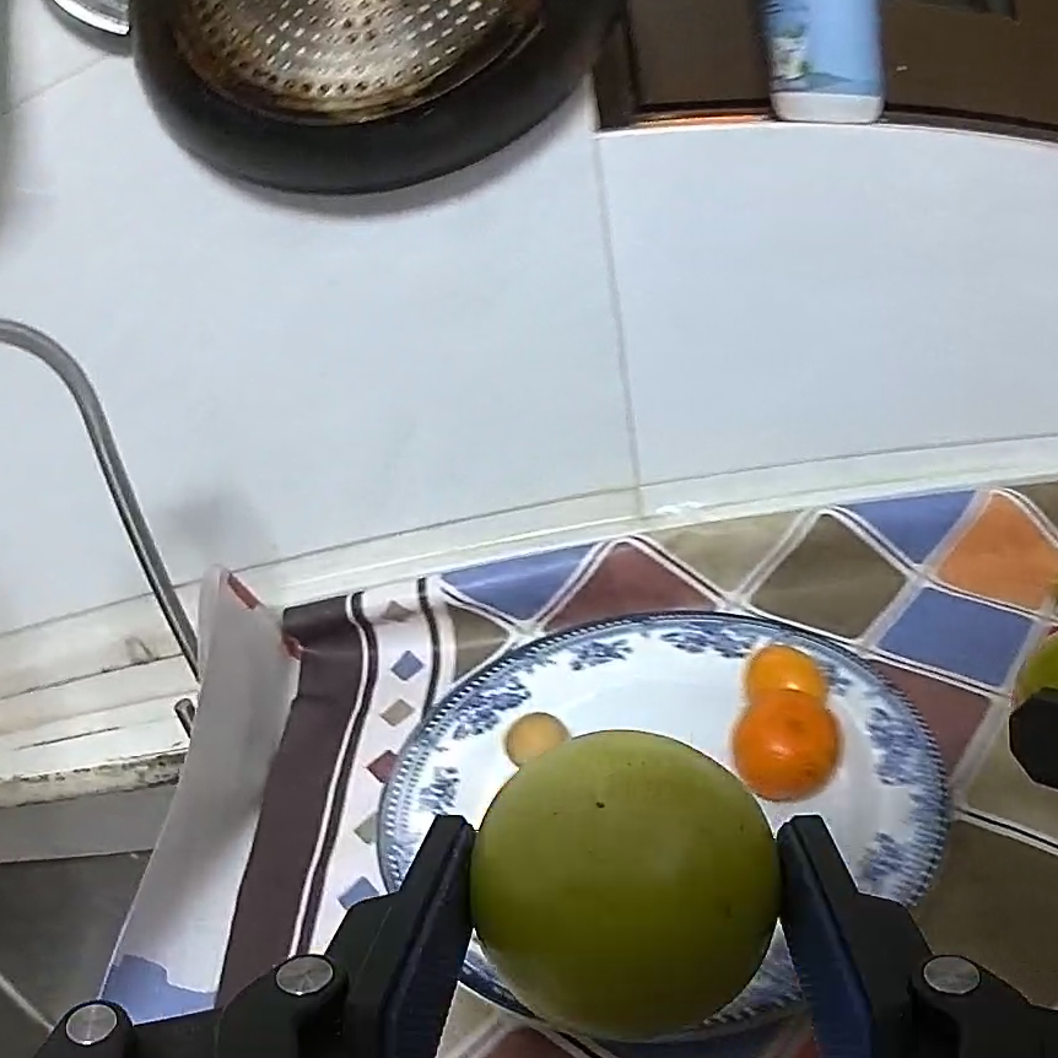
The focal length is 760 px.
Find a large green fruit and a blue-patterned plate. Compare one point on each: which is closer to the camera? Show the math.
Large green fruit: pixel (624, 867), depth ~ 9.7 cm
Blue-patterned plate: pixel (637, 673), depth ~ 34.8 cm
Comparison: 9.7 < 34.8
Closer: large green fruit
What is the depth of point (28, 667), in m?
0.372
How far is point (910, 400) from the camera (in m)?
0.387
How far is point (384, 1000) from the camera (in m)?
0.072
